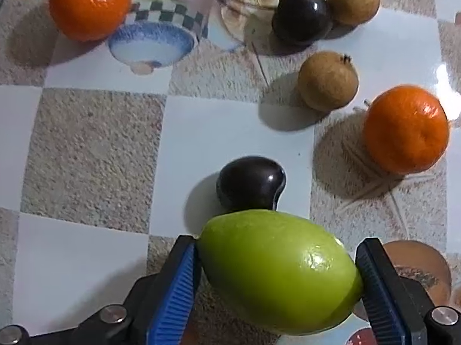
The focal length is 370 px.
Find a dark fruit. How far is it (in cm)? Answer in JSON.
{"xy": [253, 181], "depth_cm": 13.5}
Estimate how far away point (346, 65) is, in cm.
14.6
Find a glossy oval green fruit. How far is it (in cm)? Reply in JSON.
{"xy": [279, 270], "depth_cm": 9.9}
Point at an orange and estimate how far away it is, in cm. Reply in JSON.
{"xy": [89, 0], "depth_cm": 13.5}
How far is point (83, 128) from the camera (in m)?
0.152
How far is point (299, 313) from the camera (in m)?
0.099
